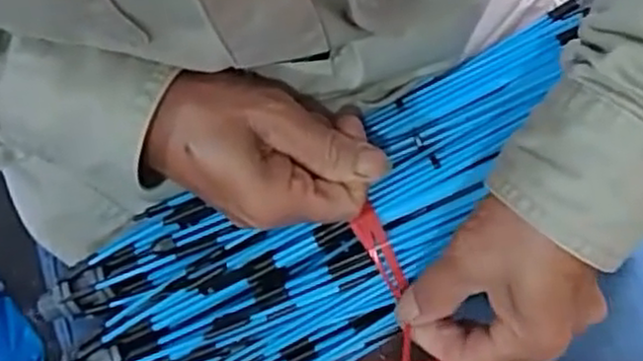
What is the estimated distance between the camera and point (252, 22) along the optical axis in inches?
9.59

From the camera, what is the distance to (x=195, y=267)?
0.36 metres

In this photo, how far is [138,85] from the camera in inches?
11.50

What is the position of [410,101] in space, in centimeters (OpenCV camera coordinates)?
(4.6, -4.1, 37.5)

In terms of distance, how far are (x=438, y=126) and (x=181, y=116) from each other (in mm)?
128

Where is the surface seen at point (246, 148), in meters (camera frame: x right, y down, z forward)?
(-0.030, -0.013, 0.306)

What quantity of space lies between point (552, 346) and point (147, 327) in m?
0.18

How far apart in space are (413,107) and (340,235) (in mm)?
77

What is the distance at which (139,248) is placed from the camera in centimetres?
38.2

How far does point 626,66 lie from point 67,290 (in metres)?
0.28

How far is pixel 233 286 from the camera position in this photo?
1.147 feet

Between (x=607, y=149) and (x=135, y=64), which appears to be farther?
(x=135, y=64)

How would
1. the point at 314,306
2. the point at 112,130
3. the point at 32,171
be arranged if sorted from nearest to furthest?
the point at 112,130 → the point at 314,306 → the point at 32,171

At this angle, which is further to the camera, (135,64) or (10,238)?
(10,238)

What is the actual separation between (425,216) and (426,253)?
0.058 feet

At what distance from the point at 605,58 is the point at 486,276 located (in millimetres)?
99

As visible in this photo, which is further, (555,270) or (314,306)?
(314,306)

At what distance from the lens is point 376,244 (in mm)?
342

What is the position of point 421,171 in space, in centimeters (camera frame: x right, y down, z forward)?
(4.8, -0.5, 35.0)

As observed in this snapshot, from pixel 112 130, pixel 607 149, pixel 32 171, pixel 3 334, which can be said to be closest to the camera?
pixel 607 149

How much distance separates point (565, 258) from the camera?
0.28 metres

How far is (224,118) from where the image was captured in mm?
304

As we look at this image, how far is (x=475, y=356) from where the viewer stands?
1.016 feet
